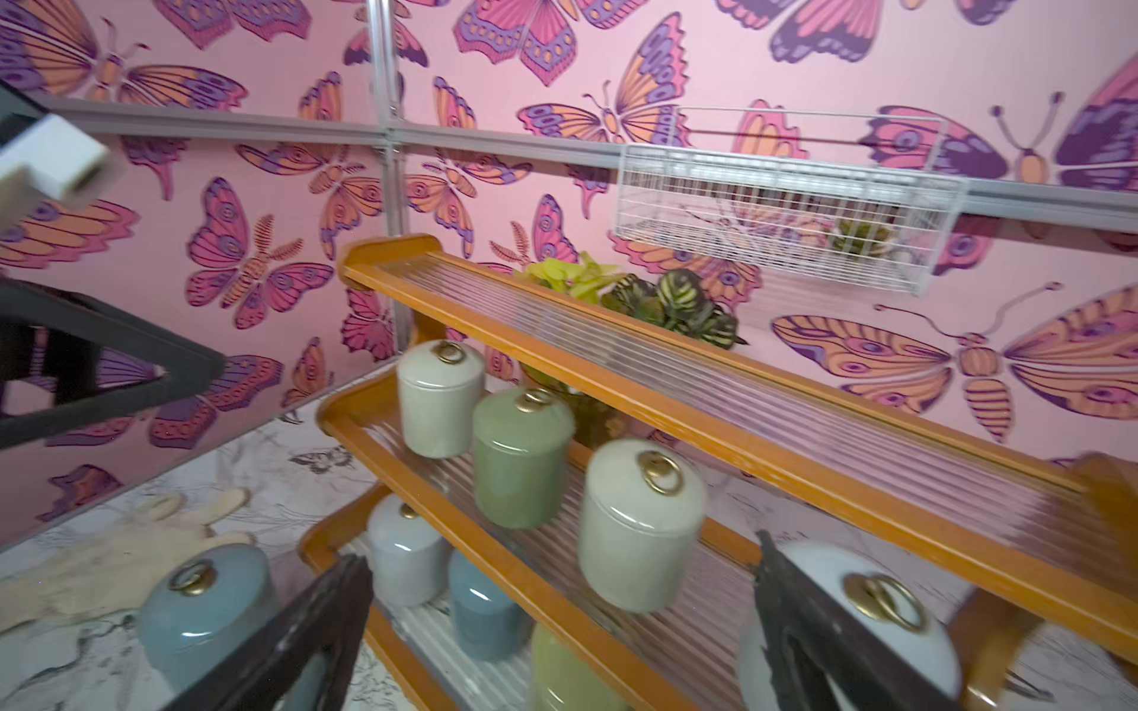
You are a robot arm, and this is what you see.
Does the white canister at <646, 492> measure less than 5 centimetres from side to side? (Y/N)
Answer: N.
